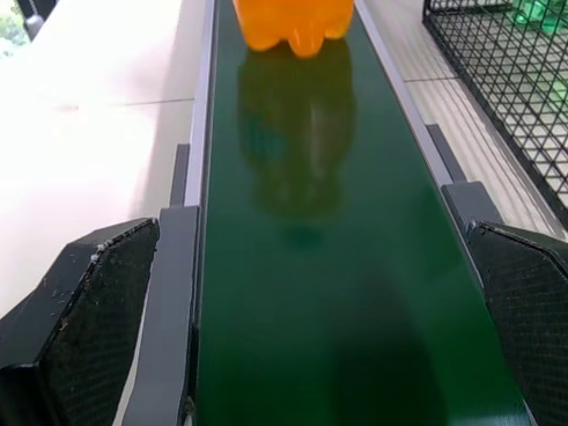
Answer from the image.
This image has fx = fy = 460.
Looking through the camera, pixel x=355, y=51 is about 23.3 cm away.
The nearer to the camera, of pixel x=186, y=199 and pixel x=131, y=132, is pixel x=186, y=199.
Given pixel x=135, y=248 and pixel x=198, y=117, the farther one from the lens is pixel x=198, y=117.
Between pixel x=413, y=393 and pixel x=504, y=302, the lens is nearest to pixel x=504, y=302.
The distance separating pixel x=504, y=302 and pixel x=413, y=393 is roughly 3.8 cm.
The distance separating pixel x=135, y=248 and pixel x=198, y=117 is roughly 13.0 cm.
